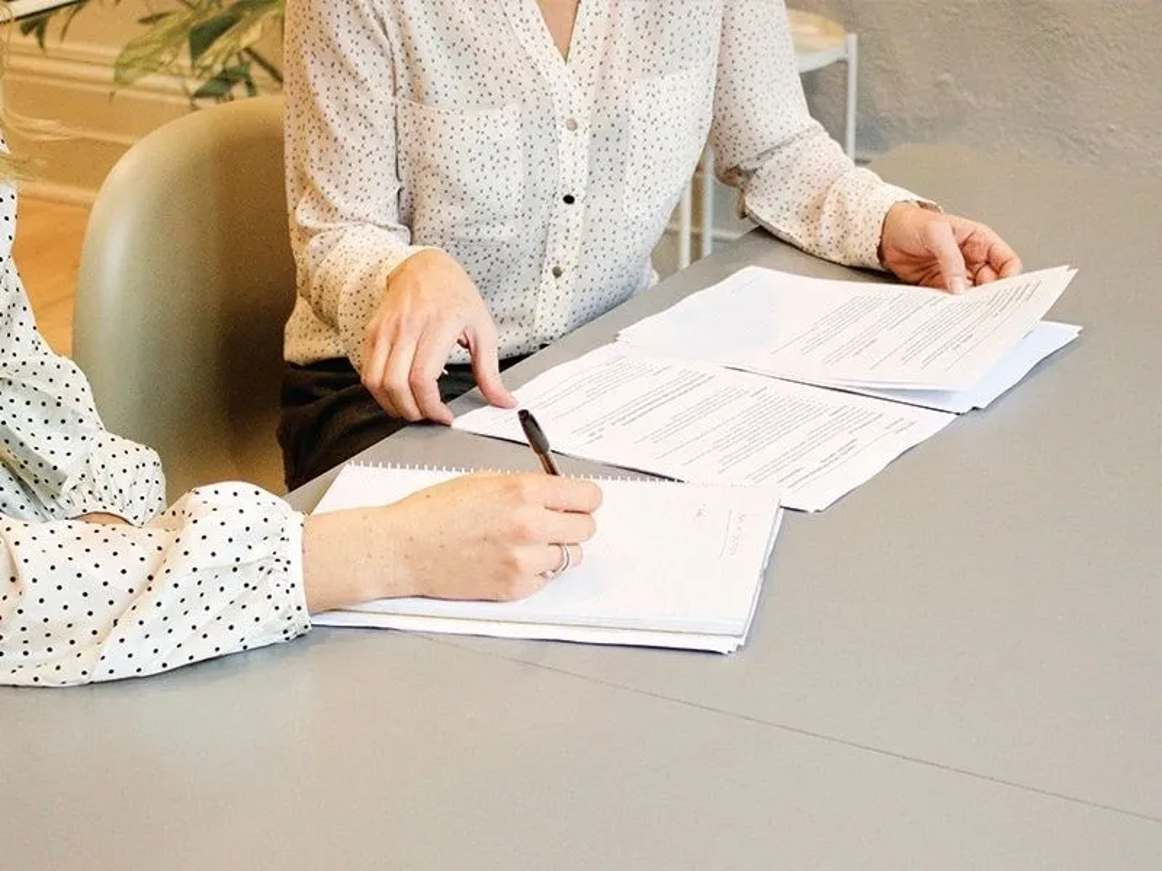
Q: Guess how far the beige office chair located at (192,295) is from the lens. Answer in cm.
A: Roughly 177.0 cm from the viewpoint.
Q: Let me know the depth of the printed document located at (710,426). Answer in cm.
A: Approximately 149.0 cm.
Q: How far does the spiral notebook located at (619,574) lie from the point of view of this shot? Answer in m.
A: 1.301 m, roughly.
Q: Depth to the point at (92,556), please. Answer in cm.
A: Roughly 126.0 cm from the viewpoint.
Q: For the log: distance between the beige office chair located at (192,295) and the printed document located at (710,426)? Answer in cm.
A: Estimated: 47.8 cm.
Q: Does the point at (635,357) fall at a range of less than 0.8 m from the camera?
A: Nope
